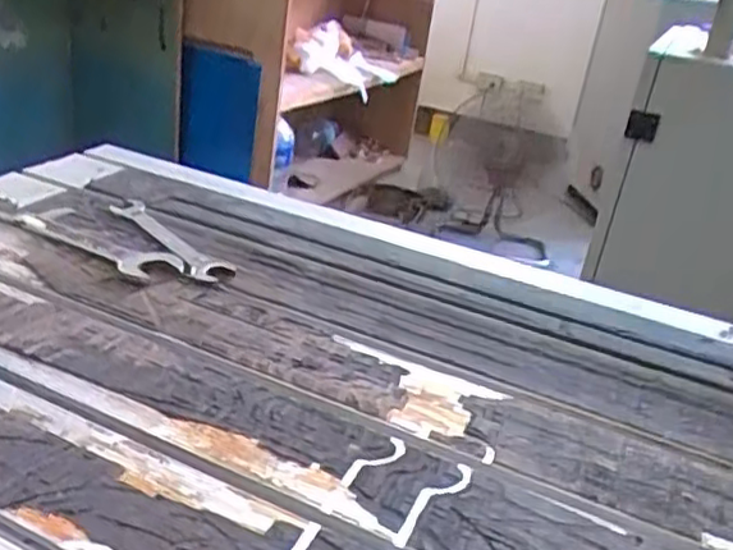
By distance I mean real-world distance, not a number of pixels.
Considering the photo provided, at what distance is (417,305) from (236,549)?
337mm

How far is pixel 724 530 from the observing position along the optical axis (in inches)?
19.06

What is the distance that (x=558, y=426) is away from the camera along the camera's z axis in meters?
0.560

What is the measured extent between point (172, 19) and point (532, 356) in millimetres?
2124

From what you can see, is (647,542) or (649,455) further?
(649,455)

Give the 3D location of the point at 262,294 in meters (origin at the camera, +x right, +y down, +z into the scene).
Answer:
(-0.093, 0.018, 0.678)

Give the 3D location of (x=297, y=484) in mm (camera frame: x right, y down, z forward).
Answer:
(-42, 127, 463)

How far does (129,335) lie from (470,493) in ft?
0.923

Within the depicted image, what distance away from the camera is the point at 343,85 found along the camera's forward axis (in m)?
2.845

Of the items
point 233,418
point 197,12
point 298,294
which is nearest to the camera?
point 233,418

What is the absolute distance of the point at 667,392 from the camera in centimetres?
61.8

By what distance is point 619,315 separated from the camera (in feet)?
2.413

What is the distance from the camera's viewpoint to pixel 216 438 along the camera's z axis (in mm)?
489

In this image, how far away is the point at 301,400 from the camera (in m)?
0.538

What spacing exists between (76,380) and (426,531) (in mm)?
262

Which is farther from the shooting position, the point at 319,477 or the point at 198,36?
the point at 198,36

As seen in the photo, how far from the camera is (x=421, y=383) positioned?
1.911ft

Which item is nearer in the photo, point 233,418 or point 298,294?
point 233,418

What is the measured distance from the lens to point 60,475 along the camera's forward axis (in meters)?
0.437

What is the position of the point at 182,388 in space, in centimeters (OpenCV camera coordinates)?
(-12.9, 7.9, 52.9)

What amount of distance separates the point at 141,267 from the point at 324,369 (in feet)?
0.663

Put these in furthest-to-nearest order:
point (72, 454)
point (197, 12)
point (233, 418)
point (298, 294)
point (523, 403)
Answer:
point (197, 12) → point (298, 294) → point (523, 403) → point (233, 418) → point (72, 454)

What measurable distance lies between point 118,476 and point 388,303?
31.8cm
